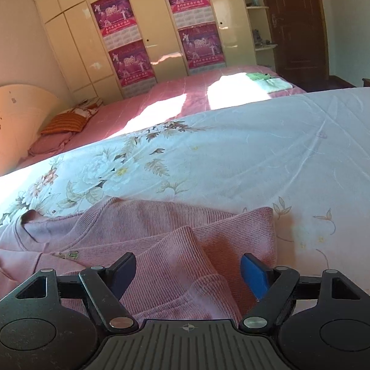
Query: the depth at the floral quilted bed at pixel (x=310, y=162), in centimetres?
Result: Around 23.0 centimetres.
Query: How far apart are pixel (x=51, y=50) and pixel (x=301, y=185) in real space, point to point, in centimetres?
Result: Around 276.2 centimetres.
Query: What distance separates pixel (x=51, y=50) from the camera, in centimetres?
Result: Around 187.5 centimetres.
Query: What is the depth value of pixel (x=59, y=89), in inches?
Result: Around 80.8 inches.
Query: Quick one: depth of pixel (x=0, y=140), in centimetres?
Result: Around 122.9 centimetres.
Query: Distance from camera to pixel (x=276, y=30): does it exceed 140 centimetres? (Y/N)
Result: Y.
